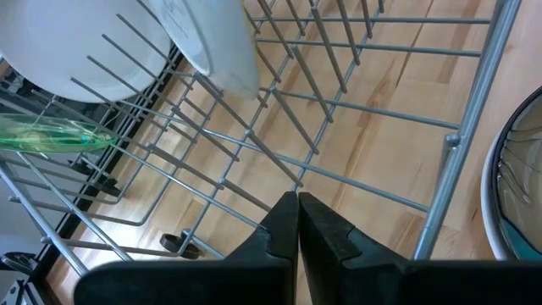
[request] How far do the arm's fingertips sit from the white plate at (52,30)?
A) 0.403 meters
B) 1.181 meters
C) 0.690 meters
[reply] A
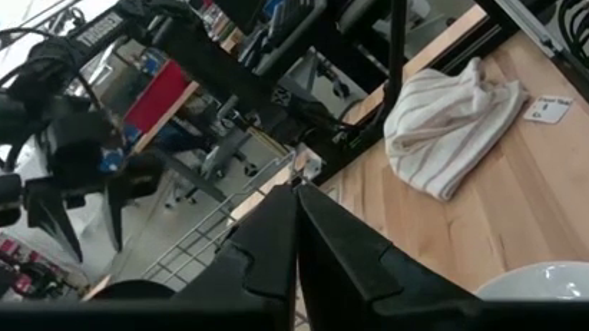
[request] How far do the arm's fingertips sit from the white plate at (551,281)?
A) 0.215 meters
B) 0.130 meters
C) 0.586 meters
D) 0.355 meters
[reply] D
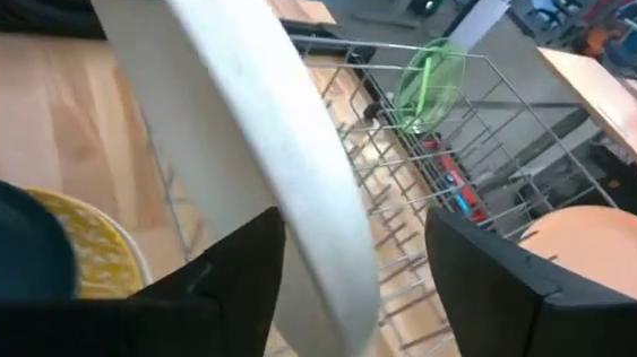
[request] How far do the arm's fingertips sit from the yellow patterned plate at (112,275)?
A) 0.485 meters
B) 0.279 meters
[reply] B
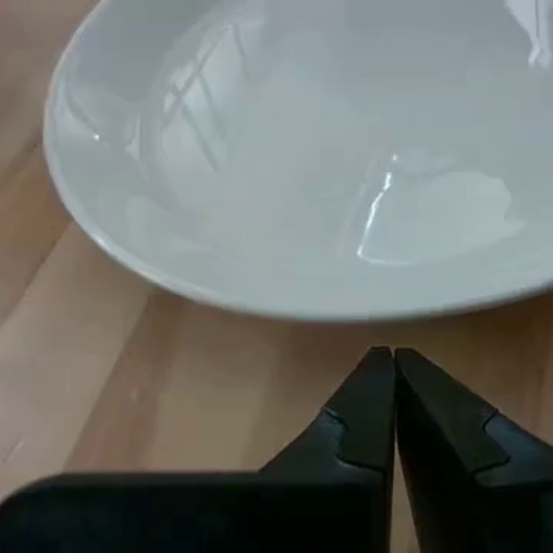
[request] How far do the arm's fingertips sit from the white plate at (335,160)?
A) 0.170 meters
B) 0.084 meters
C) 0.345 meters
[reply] B
